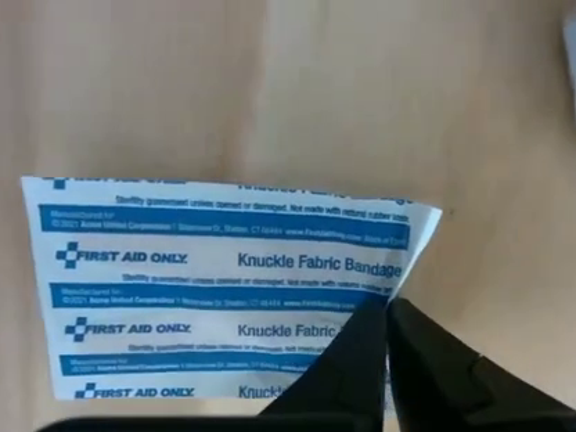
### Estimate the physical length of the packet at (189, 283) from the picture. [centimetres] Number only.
7.7

